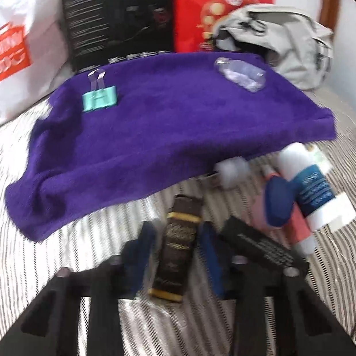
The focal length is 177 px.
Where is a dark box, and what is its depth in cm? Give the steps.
Location: (176, 252)
Edge pixels: (161, 243), (193, 252)
Apparent size = sqrt((193 - 161)**2 + (252 - 243)**2) = 33 px
Actual size ~ 2.2 cm
Distance from the camera = focal length * actual size / apparent size = 177 * 2.2 / 33 = 11.8 cm
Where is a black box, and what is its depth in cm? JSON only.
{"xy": [262, 244], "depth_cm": 10.8}
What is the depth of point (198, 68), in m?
0.25
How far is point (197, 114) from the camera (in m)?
0.19
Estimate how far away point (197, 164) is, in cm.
13.4
